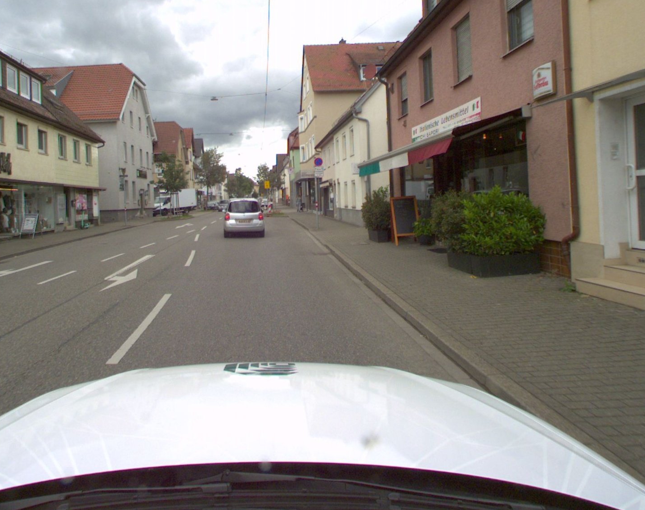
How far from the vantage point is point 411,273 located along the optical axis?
8.34 meters

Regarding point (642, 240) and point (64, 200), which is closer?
point (642, 240)

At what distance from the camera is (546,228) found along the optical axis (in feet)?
25.4

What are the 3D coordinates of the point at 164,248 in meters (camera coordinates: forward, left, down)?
(13.50, 5.13, -0.20)

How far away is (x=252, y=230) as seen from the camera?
16695mm

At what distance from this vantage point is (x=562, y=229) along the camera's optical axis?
7423mm

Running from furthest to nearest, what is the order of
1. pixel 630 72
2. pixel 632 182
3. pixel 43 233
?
1. pixel 43 233
2. pixel 632 182
3. pixel 630 72

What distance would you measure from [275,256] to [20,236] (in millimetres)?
13824

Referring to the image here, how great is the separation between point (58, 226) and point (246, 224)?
12.4m

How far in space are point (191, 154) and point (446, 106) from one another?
64300mm

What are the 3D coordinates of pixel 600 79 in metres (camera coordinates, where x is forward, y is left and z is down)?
(6.18, -3.60, -2.33)

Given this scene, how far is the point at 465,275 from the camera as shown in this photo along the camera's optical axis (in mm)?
8013

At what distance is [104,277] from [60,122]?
17.1m

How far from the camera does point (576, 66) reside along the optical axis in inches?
258

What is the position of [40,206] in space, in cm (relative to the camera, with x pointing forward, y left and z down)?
(2090, 1494, -240)

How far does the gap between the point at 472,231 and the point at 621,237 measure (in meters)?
1.96

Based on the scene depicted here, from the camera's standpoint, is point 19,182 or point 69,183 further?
point 69,183

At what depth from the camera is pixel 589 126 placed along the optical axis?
6485 millimetres

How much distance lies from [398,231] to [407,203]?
2.78ft

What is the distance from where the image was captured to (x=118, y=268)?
932cm

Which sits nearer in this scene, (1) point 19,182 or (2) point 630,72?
(2) point 630,72

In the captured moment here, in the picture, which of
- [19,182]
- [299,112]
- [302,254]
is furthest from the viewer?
[299,112]

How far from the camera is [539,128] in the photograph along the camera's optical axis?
7626 mm
